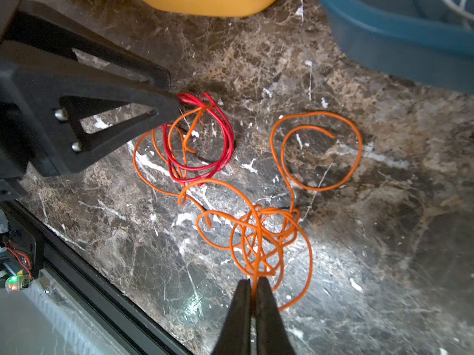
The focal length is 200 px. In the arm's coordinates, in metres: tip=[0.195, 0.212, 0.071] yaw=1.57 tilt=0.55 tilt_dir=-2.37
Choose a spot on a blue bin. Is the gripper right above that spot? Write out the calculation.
Blue bin: at (404, 37)
Going straight down, the gripper lands at: (279, 247)
Offset right in the image ≈ 0.052 m
Offset up in the image ≈ 0.092 m
Image right, in the arm's axes = (cos(yaw), sin(yaw)) = (cos(1.57), sin(1.57)) = (0.001, 1.000)
Image up, in the arm's axes = (-sin(yaw), cos(yaw)) = (-1.000, 0.001)
Move = offset right * image right + offset up * image up = 0.052 * (0.001, 1.000) + 0.092 * (-1.000, 0.001) = (-0.092, 0.052) m
New position = tip + move = (0.195, 0.212) + (-0.092, 0.052) = (0.103, 0.264) m
Distance to move = sqrt((-0.092)^2 + 0.052^2) = 0.106 m
Lined up (within 0.02 m)? 0.106 >= 0.02, so no
